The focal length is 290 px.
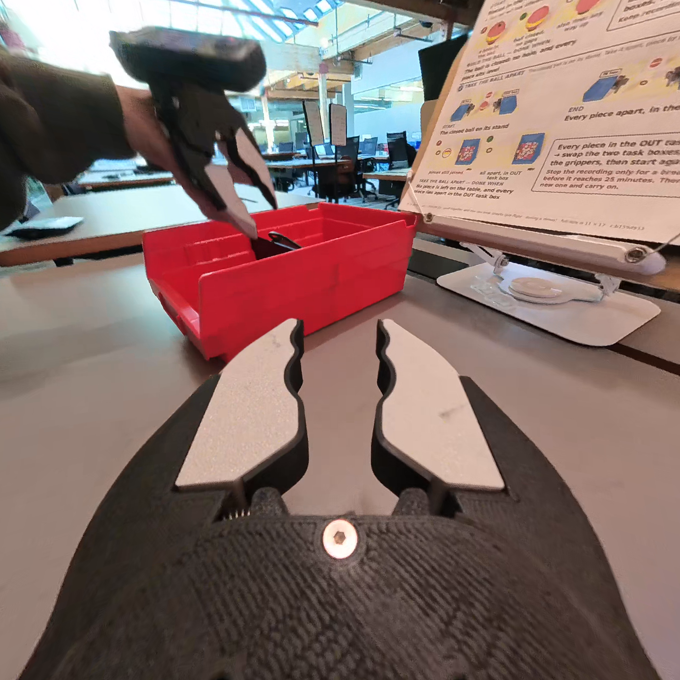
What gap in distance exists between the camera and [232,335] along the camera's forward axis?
0.259 meters

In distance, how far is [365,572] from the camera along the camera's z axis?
0.151 ft

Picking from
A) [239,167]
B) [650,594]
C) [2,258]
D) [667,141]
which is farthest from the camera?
[2,258]

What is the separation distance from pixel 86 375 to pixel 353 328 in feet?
0.916

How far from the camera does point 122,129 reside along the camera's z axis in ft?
0.902

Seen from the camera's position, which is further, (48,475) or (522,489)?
(48,475)

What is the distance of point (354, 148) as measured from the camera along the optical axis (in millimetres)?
3603

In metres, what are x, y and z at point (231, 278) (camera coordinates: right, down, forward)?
(-0.088, -0.049, 0.230)

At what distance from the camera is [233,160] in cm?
32.3

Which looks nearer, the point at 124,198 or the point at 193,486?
the point at 193,486

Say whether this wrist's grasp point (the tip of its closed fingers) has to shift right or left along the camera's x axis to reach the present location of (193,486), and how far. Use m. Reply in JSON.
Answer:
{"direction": "left", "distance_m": 0.032}

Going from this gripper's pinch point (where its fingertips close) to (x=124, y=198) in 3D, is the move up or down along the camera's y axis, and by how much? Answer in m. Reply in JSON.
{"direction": "up", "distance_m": 0.562}

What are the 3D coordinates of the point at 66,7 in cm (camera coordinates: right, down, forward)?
(-398.0, -483.1, 415.1)

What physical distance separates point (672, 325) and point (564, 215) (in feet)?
0.678

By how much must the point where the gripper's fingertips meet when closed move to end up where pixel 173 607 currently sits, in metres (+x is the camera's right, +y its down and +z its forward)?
(-0.025, 0.048, -0.102)

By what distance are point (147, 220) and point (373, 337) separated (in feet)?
2.443

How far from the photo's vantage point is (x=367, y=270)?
1.112 ft

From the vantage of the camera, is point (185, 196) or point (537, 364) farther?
point (185, 196)

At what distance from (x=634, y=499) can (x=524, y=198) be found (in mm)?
254

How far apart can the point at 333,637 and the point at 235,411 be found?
5.3 cm

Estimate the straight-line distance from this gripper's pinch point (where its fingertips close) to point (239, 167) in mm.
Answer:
291

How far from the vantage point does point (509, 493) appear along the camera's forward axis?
61 millimetres

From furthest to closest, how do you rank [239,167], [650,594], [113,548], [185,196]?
[185,196] → [239,167] → [650,594] → [113,548]

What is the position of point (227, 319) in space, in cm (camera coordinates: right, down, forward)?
(-9.7, -1.8, 24.6)

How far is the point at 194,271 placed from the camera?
15.57 inches

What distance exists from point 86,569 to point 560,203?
35.5cm

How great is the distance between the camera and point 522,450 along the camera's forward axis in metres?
0.070
